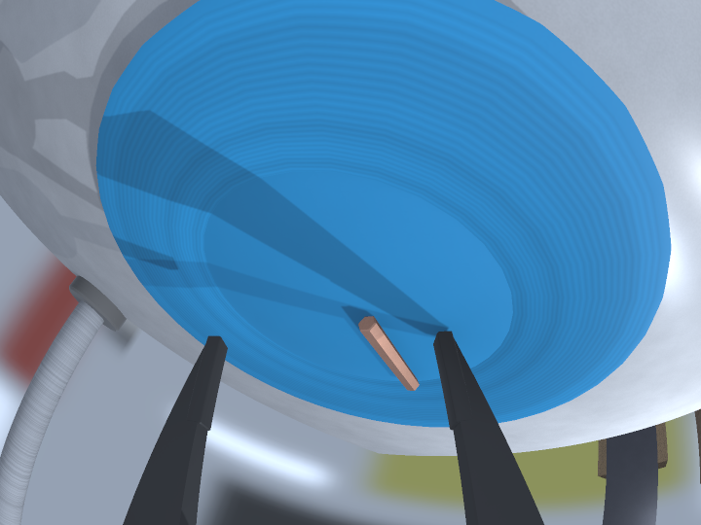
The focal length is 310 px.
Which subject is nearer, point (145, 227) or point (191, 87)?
point (191, 87)

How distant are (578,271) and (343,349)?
120 millimetres

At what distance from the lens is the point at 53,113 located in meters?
0.093

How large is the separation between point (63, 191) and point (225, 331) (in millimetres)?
156

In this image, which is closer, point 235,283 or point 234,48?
point 234,48

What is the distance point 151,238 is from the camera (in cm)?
12.1

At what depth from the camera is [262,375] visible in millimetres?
205

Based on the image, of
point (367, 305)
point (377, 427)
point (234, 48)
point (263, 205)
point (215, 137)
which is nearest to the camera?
point (234, 48)

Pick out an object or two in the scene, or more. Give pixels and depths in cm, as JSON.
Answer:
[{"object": "plate", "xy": [387, 199], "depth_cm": 8.3}]

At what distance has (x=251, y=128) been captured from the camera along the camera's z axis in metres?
0.070

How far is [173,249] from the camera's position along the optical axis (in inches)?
4.99

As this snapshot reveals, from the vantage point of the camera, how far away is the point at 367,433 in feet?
1.086

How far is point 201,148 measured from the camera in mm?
78

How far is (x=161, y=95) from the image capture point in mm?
62

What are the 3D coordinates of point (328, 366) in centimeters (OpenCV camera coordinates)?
(-1.4, 6.4, 18.3)

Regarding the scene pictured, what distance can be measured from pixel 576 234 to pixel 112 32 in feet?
0.508

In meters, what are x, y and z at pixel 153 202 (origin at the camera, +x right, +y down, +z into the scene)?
(-0.077, -0.024, 0.102)

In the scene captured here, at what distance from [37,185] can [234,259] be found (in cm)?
21.9
